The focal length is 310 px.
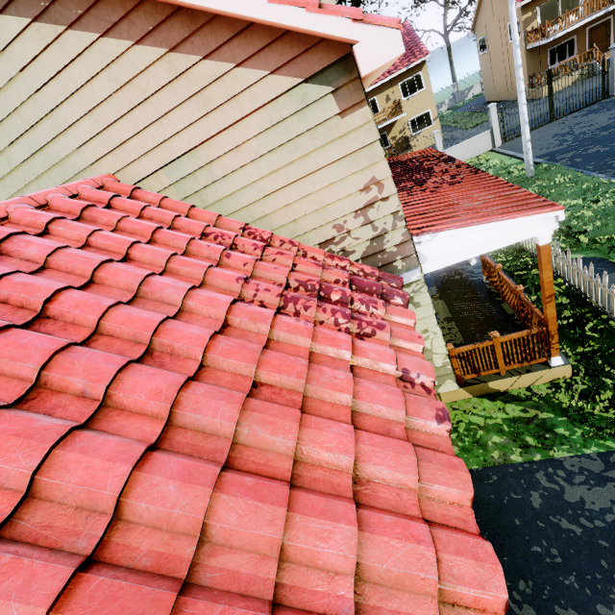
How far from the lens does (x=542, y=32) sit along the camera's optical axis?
22469 millimetres

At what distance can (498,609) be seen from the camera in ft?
5.55

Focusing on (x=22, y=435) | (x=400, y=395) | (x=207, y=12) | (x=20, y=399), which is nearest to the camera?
(x=22, y=435)

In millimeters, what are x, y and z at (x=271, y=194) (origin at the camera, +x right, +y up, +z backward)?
(-541, 1694, -4613)

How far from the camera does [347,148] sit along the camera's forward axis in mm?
4168

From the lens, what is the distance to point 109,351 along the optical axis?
2.26 m

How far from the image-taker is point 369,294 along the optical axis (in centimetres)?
429

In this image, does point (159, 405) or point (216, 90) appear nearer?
point (159, 405)

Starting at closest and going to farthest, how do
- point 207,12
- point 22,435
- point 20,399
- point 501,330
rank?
point 22,435
point 20,399
point 207,12
point 501,330

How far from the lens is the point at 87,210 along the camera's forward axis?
3.65 metres

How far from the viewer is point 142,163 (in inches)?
179

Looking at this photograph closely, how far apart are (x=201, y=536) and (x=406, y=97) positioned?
33.7 metres

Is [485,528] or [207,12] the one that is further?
[485,528]

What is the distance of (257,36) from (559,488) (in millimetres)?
7464

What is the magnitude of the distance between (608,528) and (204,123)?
303 inches

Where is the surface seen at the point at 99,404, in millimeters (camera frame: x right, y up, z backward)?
(-1298, -603, -1919)

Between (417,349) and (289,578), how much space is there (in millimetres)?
2539

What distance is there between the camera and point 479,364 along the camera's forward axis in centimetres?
608

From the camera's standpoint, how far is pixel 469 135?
25.6 m

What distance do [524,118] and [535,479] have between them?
13.9 meters

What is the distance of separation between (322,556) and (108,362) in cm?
177

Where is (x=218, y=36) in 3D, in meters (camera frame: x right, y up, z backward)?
(-1.06, 3.23, -3.67)
